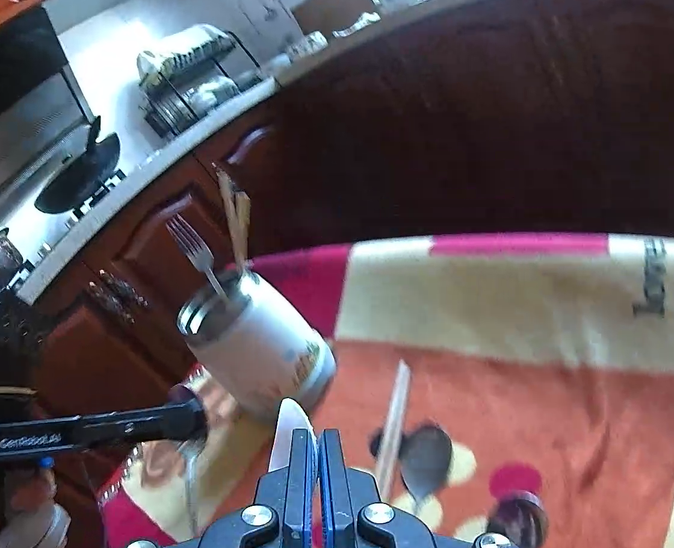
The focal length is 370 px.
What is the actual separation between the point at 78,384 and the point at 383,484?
2.605 feet

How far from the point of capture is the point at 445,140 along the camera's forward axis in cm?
94.9

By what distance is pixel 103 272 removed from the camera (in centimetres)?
74.7

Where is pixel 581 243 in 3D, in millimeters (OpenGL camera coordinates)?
(184, 32, -237)

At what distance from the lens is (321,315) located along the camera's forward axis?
0.40 m

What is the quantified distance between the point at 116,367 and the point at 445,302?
0.79 meters

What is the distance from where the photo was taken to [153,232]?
32.94 inches

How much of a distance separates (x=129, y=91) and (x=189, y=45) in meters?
0.31

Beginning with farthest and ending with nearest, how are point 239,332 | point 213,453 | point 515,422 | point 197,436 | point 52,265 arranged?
point 52,265 > point 213,453 > point 239,332 > point 515,422 > point 197,436

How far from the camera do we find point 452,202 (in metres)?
1.10

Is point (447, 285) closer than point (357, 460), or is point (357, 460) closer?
point (357, 460)

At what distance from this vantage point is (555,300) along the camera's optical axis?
239 millimetres

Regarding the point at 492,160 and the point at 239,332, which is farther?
the point at 492,160

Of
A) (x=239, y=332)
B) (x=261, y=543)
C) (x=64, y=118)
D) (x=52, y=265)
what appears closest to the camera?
(x=261, y=543)

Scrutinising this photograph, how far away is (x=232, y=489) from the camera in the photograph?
11.46 inches

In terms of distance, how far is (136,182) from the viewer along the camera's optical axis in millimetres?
787

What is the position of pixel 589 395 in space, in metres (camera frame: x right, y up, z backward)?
(0.171, -0.070, -0.197)

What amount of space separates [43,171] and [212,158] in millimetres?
706

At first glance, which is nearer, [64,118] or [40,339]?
[40,339]

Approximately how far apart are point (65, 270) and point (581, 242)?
2.970ft

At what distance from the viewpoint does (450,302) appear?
0.30 metres

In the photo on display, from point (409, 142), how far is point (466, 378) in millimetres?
891

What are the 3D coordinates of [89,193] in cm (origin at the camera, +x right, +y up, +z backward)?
(-70.8, 27.5, -90.1)
